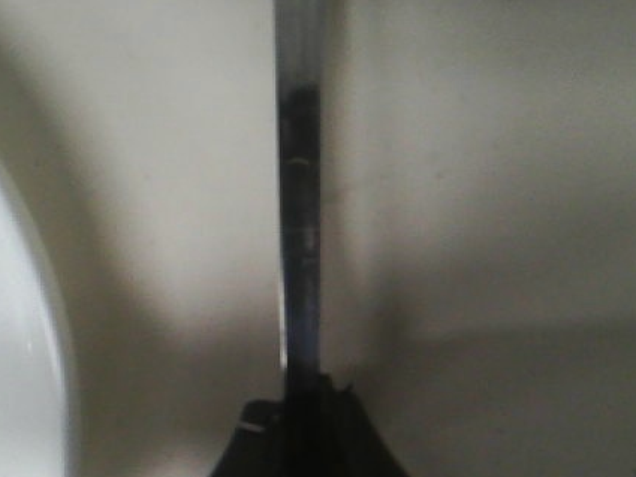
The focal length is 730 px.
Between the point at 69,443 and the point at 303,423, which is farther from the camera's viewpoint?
the point at 69,443

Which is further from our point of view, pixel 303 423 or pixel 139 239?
pixel 139 239

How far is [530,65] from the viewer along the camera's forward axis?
12.0 centimetres

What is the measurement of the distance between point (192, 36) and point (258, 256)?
0.04 meters

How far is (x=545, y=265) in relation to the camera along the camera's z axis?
0.12m

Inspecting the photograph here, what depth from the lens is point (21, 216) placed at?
0.13 m

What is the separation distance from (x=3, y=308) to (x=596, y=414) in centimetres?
10.3

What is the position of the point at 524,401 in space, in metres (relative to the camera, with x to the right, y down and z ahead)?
(0.035, 0.028, 0.126)

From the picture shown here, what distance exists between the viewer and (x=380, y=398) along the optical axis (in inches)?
5.06

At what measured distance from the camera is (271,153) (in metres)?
0.13

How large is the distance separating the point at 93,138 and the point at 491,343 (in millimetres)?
77

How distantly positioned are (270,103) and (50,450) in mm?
71

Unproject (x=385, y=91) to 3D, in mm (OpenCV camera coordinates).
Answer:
(11, -24, 123)

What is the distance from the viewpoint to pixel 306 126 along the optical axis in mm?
123

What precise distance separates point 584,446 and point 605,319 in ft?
0.07

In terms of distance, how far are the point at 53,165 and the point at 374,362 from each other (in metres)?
0.07

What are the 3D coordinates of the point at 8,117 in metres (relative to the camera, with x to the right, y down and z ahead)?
(-0.055, -0.021, 0.130)

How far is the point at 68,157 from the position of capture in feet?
0.43

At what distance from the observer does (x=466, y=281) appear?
0.12 meters

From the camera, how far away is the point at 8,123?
130 millimetres
